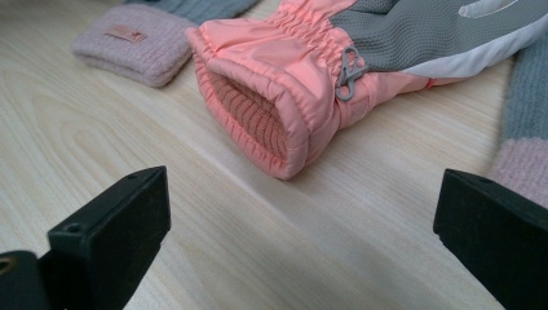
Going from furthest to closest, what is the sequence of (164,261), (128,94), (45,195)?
(128,94), (45,195), (164,261)

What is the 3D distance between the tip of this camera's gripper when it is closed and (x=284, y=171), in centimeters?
1.2

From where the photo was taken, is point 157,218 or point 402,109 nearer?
point 157,218

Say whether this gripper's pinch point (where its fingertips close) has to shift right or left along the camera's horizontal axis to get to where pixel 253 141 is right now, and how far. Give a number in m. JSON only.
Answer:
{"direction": "left", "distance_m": 0.019}

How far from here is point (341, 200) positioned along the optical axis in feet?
0.454

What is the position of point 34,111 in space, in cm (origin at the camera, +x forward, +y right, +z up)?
(18.4, -15.8, 2.9)

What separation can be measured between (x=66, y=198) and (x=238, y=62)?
120 mm

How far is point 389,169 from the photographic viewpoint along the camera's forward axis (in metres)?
0.144

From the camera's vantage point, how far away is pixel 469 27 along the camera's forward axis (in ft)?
0.498

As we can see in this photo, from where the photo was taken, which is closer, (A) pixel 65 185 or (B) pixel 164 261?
(B) pixel 164 261

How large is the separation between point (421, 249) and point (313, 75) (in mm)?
91

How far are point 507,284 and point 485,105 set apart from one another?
4.97 inches

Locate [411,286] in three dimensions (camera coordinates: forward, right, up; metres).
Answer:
(0.118, 0.058, -0.056)

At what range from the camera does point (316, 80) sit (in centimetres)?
11.9

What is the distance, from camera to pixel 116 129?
171mm

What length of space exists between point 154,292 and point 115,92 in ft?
0.429

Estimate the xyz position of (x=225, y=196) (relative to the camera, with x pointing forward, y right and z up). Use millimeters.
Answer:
(145, -25, -22)

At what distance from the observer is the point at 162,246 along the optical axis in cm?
13.5

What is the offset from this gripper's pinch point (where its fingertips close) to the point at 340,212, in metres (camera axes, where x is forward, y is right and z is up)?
(0.023, 0.023, -0.021)

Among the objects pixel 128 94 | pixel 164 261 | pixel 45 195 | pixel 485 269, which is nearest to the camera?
pixel 485 269

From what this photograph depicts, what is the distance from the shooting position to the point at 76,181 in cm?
15.6

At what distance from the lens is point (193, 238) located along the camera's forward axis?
0.136m

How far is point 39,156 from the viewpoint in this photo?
0.546 feet

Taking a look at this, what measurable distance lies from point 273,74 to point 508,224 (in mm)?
89

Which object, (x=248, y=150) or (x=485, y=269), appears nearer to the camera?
(x=485, y=269)

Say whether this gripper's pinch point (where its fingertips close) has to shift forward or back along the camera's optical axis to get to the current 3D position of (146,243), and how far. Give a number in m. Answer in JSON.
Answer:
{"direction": "back", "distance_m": 0.037}
